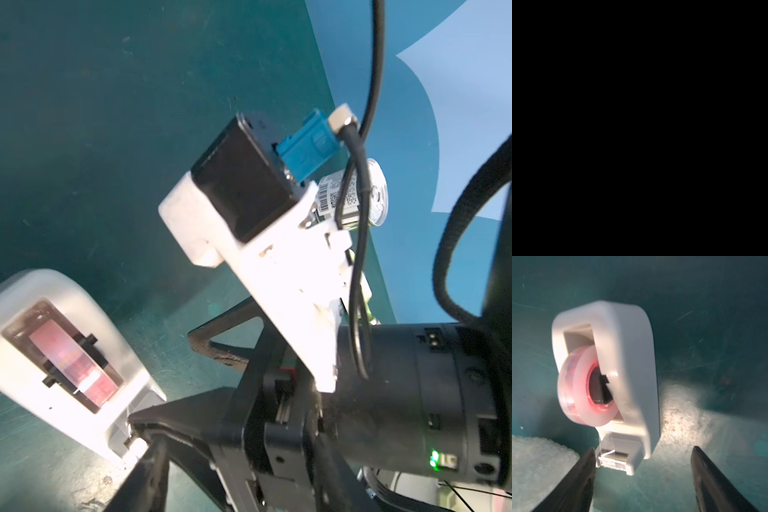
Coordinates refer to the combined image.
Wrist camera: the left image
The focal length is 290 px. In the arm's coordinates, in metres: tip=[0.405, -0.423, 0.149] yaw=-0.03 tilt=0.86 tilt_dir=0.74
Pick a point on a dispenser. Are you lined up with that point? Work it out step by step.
Dispenser: pixel (11, 310)
Spot straight below the gripper: (223, 414)
Error right in the picture ~ -0.059 m
Error up in the picture ~ 0.033 m
Picture right, in the arm's axes = (cos(yaw), sin(yaw)) = (cos(-0.03), sin(-0.03)) = (1.000, -0.030)
Picture up, in the arm's axes = (-sin(yaw), cos(yaw)) = (0.030, 1.000)
Move = error right * picture right + error up * picture up = -0.059 * (1.000, -0.030) + 0.033 * (0.030, 1.000) = (-0.058, 0.035) m
New position = tip + move = (0.405, -0.423) + (-0.058, 0.035) = (0.347, -0.388) m
Distance to move = sqrt((-0.058)**2 + 0.035**2) = 0.068 m
Lined up (within 0.02 m)? 0.068 >= 0.02, so no
